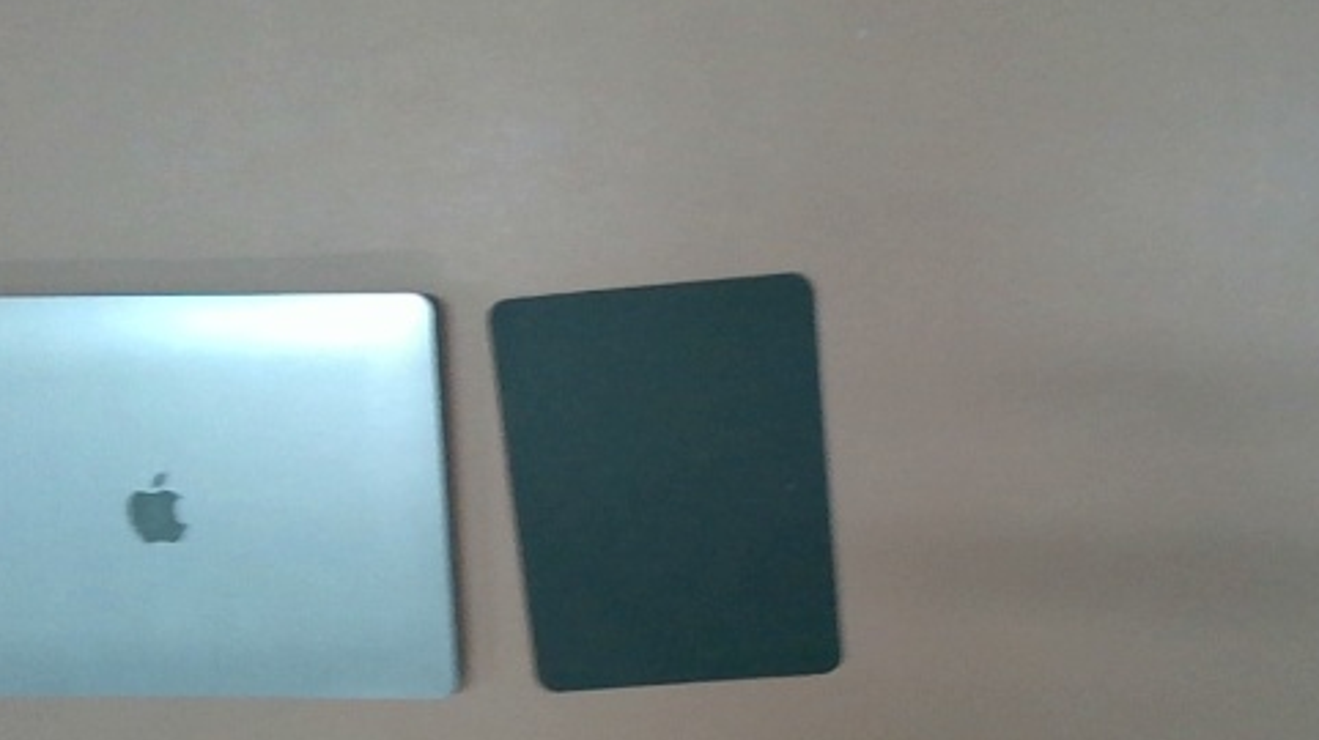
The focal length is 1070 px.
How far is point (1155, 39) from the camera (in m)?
0.50
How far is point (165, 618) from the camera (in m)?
0.56
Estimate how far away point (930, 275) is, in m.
0.52
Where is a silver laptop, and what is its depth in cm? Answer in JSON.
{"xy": [149, 494], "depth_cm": 54.6}
